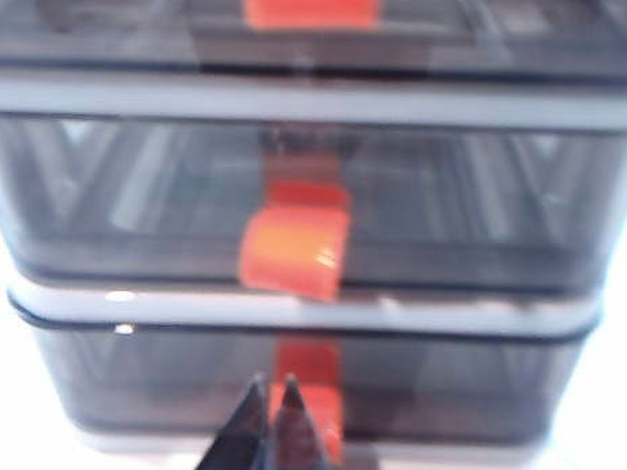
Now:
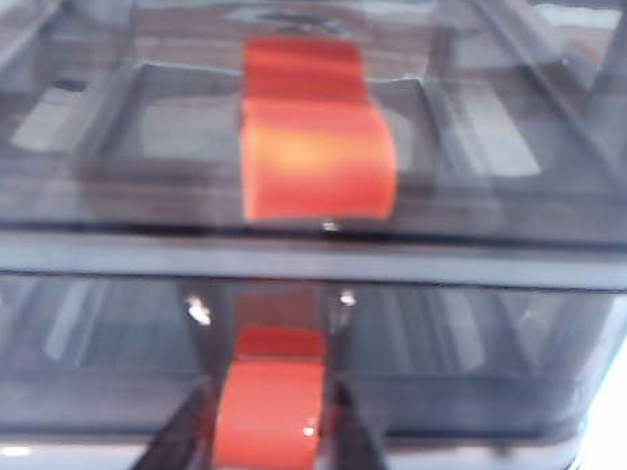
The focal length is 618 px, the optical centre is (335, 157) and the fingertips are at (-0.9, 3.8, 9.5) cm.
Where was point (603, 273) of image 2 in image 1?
[607, 111]
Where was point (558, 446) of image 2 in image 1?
[578, 304]
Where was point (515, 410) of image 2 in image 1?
[536, 269]
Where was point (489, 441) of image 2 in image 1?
[511, 298]
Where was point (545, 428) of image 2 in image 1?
[564, 284]
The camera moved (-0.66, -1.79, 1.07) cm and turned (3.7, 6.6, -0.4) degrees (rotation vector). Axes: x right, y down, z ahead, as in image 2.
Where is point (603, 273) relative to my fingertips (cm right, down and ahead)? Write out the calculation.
Same point in image 1: (607, 111)
Lens distortion: small
Corrected for the turn = (607, 111) rotated by (-3.7, -6.6, 0.4) degrees = (525, 154)
Disparity in y = 154 − 273 = -119 px
Pixels from centre = 154 − 157 = -3 px
Depth = (focal length × move down − pixels from centre × move ahead) / disparity = (618 × (-1.79) − (-3) × 1.07) / (-119) = (-1106.22 − (-3.21)) / (-119) = -1103.01 / (-119) = 9.3 cm
Right of the camera = (x − centre x) × depth / focal length = (603 − 335) × 9.3 / 618 = 4.0 cm
Down from the camera = (y − centre y) × depth / focal length = (273 − 157) × 9.3 / 618 = 1.7 cm
Offset = (right, down, depth) − fingertips = (4.0, 1.7, 9.3) − (-0.9, 3.8, 9.5) = (4.9, -2.1, -0.2) cm
Between the fingers? no
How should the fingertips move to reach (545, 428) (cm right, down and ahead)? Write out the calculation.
Same point in image 1: (564, 284)
Lens distortion: small
Corrected for the turn = (564, 284) rotated by (-3.7, -6.6, 0.4) degrees = (488, 322)
Disparity in y = 322 − 428 = -106 px
Pixels from centre = 322 − 157 = 165 px
Depth = (focal length × move down − pixels from centre × move ahead) / disparity = (618 × (-1.79) − 165 × 1.07) / (-106) = (-1106.22 − 176.55) / (-106) = -1282.77 / (-106) = 12.1 cm
Right of the camera = (x − centre x) × depth / focal length = (545 − 335) × 12.1 / 618 = 4.1 cm
Down from the camera = (y − centre y) × depth / focal length = (428 − 157) × 12.1 / 618 = 5.3 cm
Offset = (right, down, depth) − fingertips = (4.1, 5.3, 12.1) − (-0.9, 3.8, 9.5) = (5.0, 1.5, 2.6) cm
Between the fingers? no
